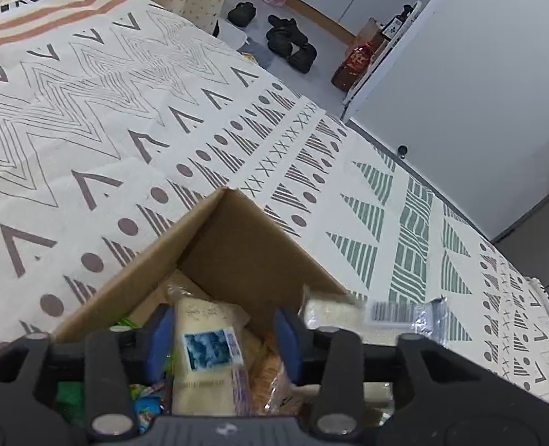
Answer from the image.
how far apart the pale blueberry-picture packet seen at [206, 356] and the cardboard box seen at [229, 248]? ~70 mm
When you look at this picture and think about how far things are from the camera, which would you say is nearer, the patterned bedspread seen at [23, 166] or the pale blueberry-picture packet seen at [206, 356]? the pale blueberry-picture packet
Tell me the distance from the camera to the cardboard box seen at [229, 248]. ~240 mm
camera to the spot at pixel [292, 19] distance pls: ~1859 mm
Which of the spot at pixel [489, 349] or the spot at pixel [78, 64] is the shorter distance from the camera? the spot at pixel [78, 64]
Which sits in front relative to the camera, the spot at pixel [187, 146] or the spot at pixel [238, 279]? the spot at pixel [238, 279]
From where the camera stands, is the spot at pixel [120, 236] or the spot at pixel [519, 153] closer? the spot at pixel [120, 236]
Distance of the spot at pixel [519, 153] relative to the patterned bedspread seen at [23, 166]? ~1659 mm
